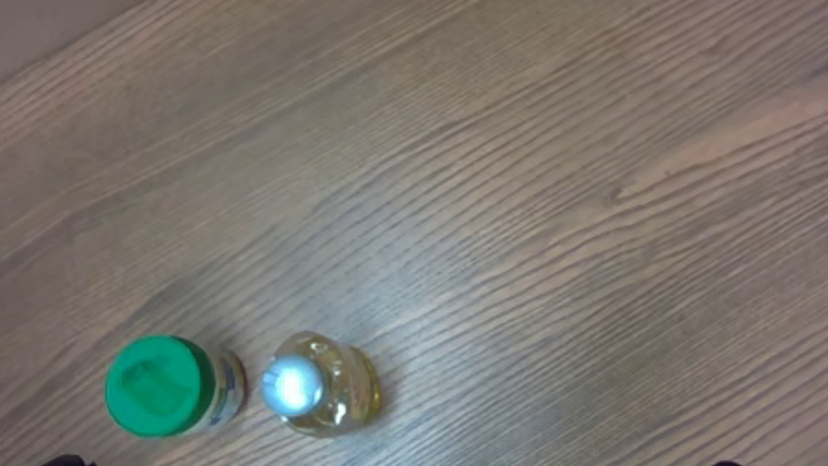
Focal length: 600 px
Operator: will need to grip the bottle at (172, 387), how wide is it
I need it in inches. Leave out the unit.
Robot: 2.5
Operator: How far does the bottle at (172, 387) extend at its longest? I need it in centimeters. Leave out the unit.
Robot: 9.4
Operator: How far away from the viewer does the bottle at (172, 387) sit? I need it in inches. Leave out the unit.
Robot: 15.2
